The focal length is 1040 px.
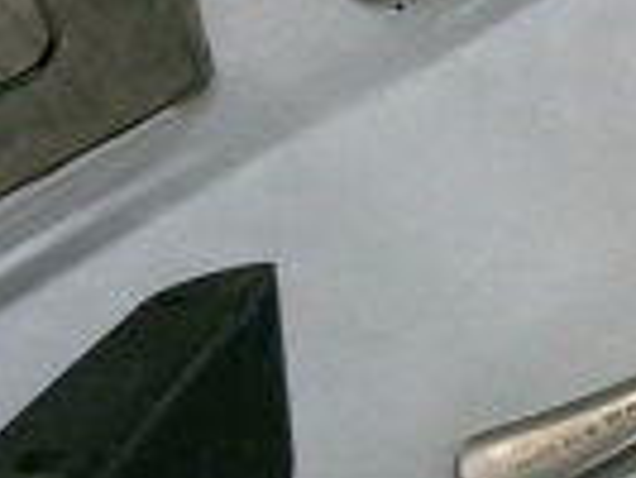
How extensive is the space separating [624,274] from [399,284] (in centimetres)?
5.1

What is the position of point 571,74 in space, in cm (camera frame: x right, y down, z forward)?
(6.4, -4.2, 26.0)

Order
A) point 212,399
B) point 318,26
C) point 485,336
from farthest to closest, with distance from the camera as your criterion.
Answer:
point 318,26 > point 485,336 > point 212,399

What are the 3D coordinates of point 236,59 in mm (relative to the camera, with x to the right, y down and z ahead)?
(-18, -44, 271)

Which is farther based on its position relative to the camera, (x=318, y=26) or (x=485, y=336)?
(x=318, y=26)

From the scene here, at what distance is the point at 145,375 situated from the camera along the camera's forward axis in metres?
0.082

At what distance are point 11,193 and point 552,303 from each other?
4.81 inches

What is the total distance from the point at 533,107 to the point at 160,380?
0.191m

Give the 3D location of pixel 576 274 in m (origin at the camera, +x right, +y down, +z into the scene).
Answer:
(0.058, 0.008, 0.229)

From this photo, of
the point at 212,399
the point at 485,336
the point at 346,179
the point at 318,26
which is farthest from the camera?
the point at 318,26

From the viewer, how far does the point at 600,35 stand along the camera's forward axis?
266 millimetres

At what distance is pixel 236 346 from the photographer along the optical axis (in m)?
0.089

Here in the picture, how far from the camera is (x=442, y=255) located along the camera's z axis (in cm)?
23.5

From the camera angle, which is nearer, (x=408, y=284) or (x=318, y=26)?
(x=408, y=284)

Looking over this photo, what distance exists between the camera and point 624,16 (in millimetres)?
269

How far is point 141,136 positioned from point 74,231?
1.12 inches

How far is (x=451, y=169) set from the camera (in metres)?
0.248

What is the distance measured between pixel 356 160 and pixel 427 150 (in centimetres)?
1.7

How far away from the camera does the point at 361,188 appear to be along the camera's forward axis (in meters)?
0.247

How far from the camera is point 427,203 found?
24.3 centimetres

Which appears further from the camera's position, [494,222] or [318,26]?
[318,26]

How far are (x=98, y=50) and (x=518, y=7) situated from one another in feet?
0.349

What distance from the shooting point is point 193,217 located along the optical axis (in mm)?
247
